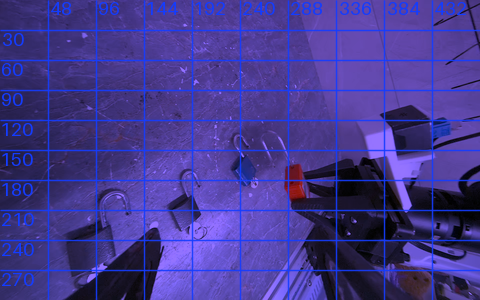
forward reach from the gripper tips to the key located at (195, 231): 91 millimetres
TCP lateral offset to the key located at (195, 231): Left: 57 millimetres
